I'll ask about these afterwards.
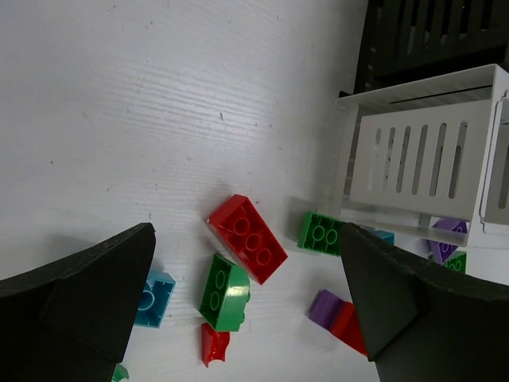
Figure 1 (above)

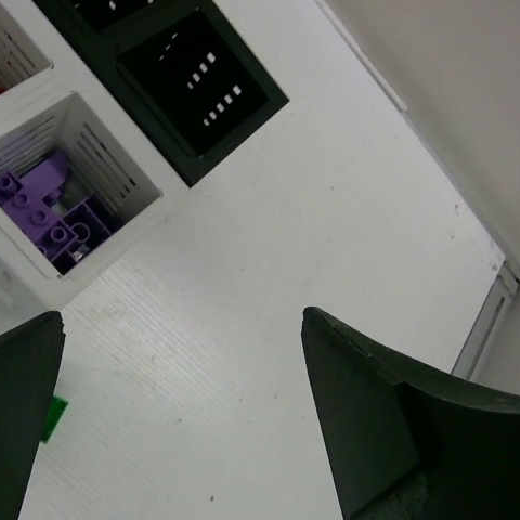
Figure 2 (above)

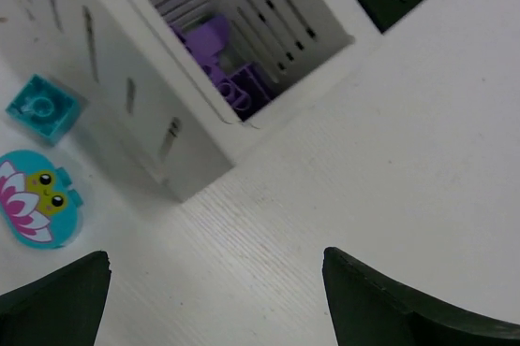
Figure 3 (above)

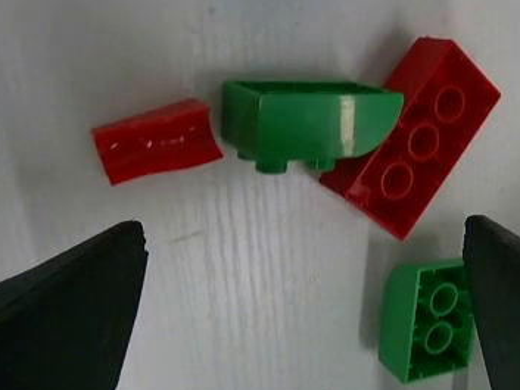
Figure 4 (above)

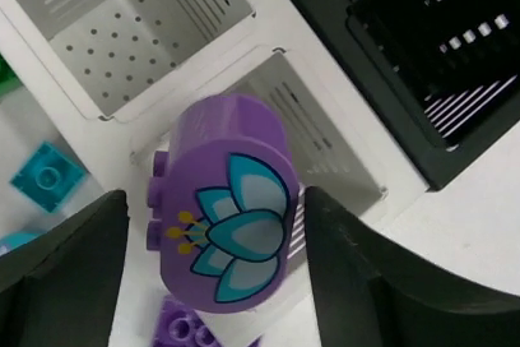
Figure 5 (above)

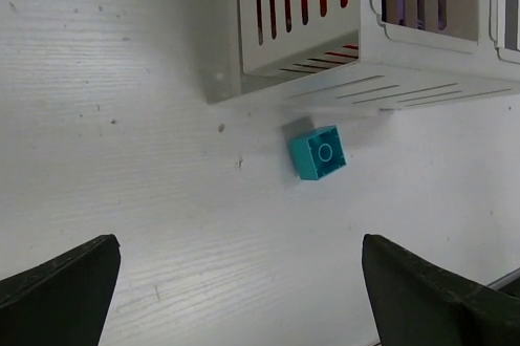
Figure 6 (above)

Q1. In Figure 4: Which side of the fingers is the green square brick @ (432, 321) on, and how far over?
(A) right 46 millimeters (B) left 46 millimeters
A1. (A)

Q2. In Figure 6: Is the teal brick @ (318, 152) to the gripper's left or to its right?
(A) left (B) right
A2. (B)

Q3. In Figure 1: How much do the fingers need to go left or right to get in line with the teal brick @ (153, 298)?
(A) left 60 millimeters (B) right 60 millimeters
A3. (A)

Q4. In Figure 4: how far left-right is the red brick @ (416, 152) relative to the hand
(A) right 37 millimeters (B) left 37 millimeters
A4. (A)

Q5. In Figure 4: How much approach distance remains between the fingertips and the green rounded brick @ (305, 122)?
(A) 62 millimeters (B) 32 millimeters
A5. (B)

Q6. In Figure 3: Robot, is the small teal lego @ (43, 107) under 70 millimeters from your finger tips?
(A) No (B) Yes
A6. (A)

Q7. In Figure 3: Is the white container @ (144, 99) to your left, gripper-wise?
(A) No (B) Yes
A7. (B)

